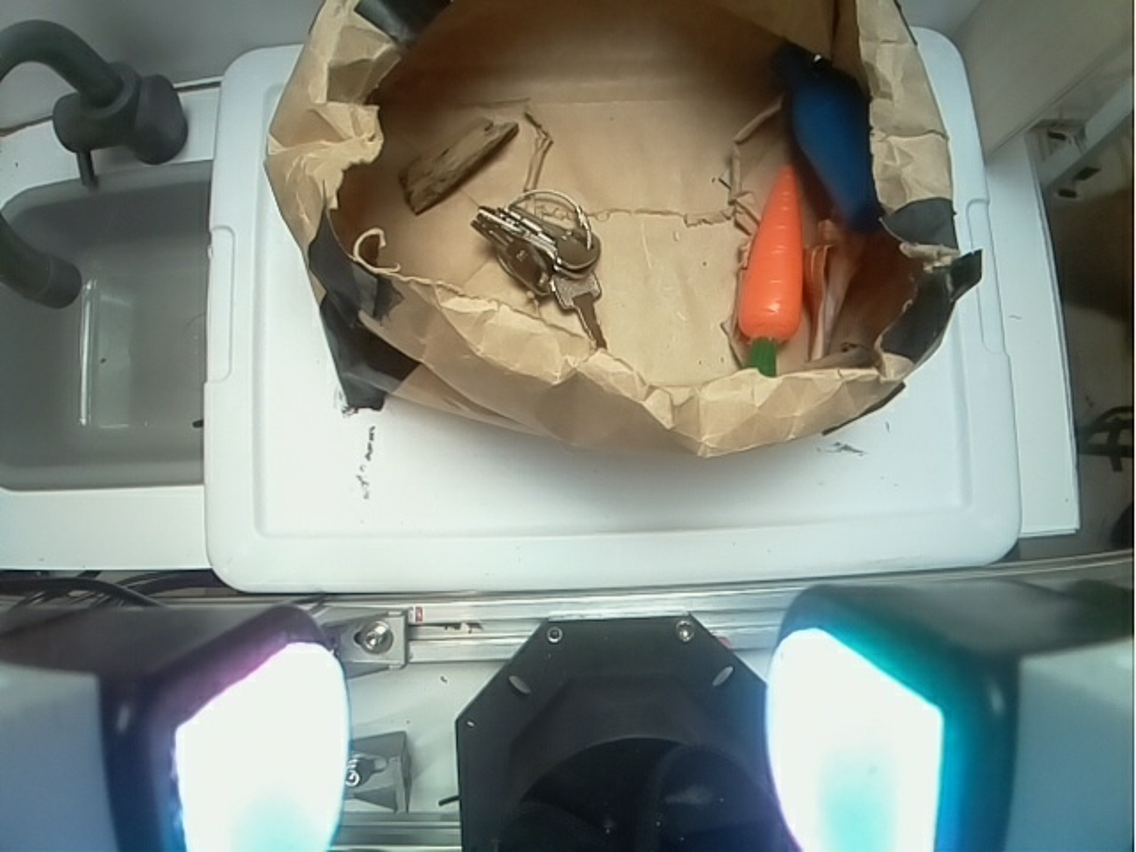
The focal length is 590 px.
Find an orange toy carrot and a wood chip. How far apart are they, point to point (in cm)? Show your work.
Orange toy carrot: at (776, 268), depth ≈ 27.4 cm
Wood chip: at (458, 164), depth ≈ 30.0 cm
Difference in the image plane ≈ 16.6 cm
Depth difference = 30.0 - 27.4 = 2.6 cm
Total distance = √(difference in the image plane² + depth difference²) = √(16.6² + 2.6²) = 16.8 cm
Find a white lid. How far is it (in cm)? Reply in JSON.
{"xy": [623, 515], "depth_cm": 28.7}
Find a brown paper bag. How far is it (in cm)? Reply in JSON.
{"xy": [533, 366], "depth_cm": 18.7}
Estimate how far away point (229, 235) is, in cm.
30.2
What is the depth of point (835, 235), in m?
0.271
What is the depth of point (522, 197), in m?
0.301
